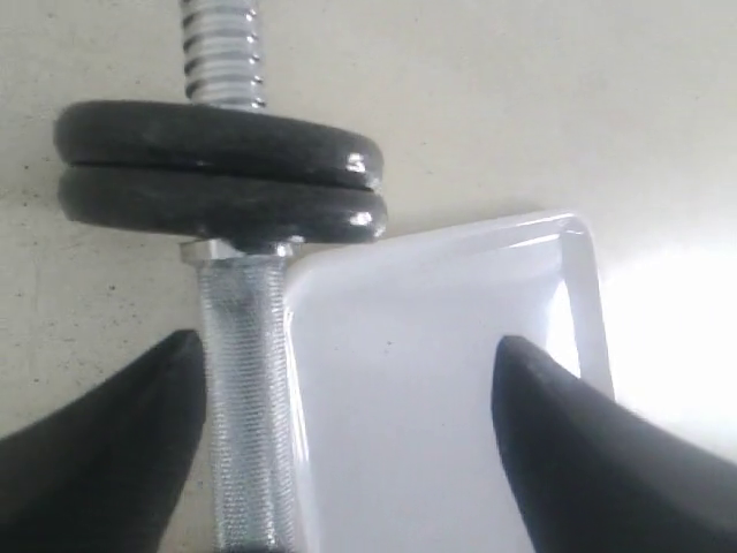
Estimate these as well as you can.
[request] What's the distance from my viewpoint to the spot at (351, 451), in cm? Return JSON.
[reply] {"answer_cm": 22.8}
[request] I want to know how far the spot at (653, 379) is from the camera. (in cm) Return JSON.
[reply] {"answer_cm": 38.1}
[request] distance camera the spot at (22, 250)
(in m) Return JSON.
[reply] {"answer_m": 0.163}
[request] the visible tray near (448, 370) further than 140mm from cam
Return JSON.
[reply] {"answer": true}
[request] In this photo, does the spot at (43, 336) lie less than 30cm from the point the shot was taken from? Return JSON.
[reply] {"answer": true}
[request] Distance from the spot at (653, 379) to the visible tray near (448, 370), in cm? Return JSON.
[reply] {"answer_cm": 19.4}
